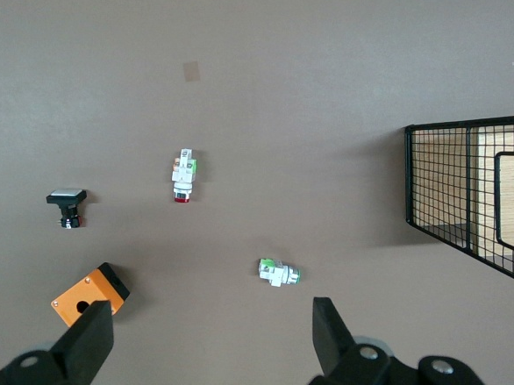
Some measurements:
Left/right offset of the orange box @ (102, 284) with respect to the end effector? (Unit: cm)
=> 19.8 cm to the left.
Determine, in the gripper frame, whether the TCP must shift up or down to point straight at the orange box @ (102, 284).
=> You'd move down.
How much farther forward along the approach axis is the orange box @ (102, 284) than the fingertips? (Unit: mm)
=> Close to 350 mm.
